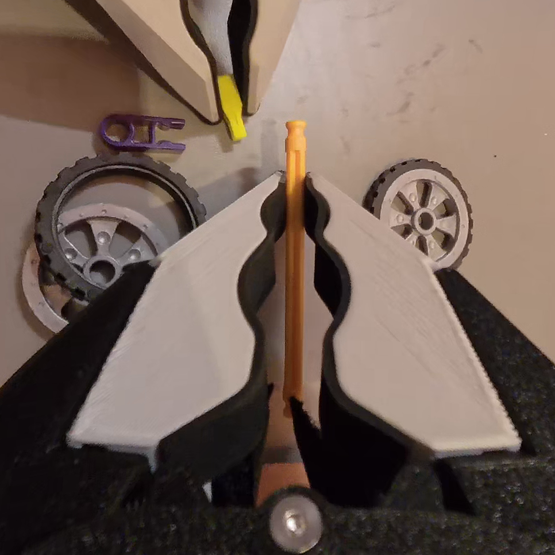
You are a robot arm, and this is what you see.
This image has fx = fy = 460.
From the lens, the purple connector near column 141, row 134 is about 13.9 centimeters away.
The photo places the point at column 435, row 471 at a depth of 6.3 centimeters.
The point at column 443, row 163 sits 17.3 centimeters from the camera.
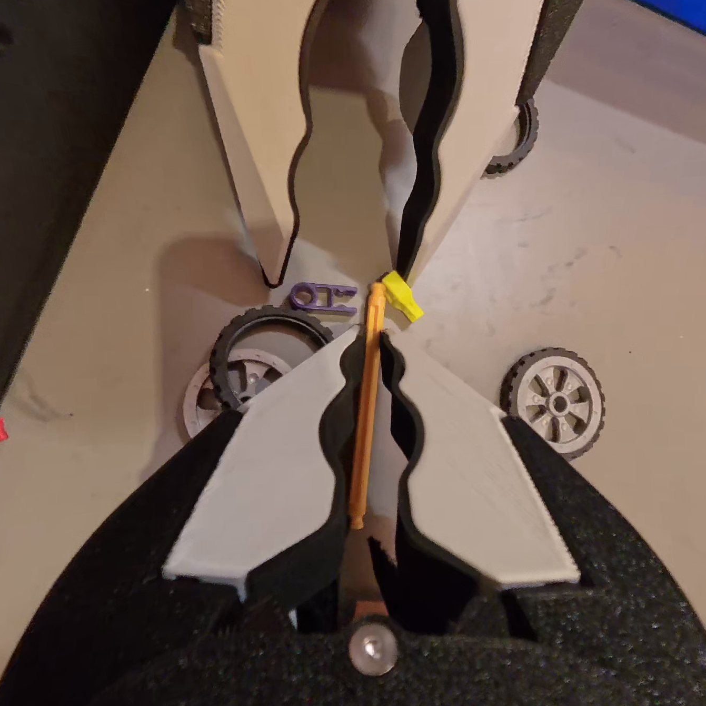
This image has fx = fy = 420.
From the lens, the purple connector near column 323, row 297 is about 15.7 centimeters away.
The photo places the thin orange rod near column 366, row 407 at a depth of 14.7 centimeters.
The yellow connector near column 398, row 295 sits 15.5 centimeters from the camera.
